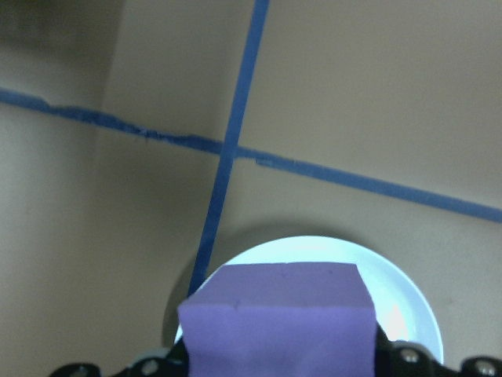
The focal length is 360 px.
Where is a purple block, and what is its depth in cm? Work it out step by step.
Position in the image: (278, 320)
Endpoints: (180, 319), (375, 319)
Size in pixels = 375 - 180 = 195 px
Physical size: about 6.4 cm
Distance = focal length * physical size / size in pixels = 360 * 6.4 / 195 = 11.8 cm
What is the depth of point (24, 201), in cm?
26.8
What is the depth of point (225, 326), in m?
0.122
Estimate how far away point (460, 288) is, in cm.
26.1
